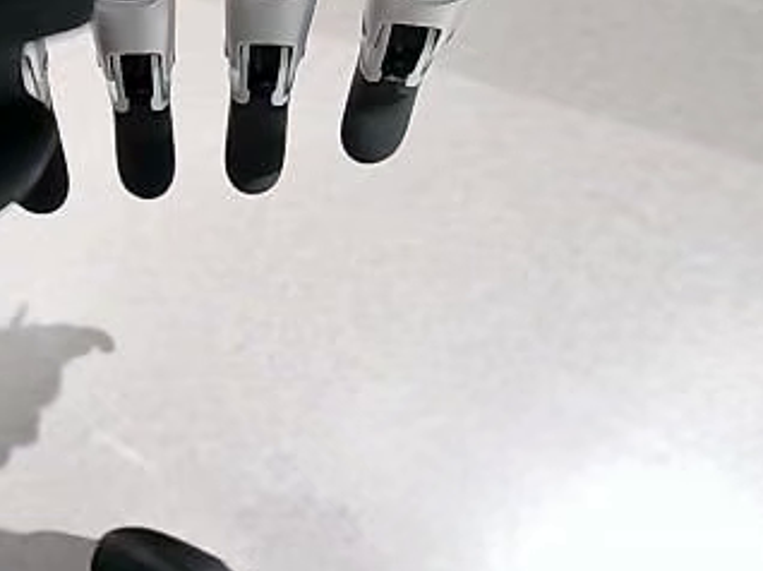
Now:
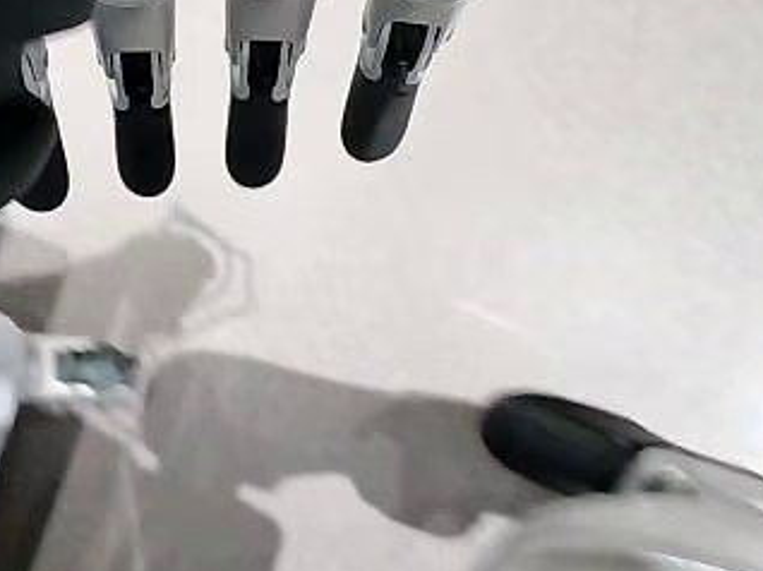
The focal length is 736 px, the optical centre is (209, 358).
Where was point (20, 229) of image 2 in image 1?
out of view
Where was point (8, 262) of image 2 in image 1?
out of view
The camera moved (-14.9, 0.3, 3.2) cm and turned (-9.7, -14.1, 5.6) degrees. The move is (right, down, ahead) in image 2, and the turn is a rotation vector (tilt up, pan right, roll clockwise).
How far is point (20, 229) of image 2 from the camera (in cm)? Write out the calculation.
In image 1: out of view, so can't triangulate
Estimated depth ~ 84.7 cm
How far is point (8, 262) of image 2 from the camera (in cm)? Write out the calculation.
In image 1: out of view, so can't triangulate
Estimated depth ~ 85.2 cm
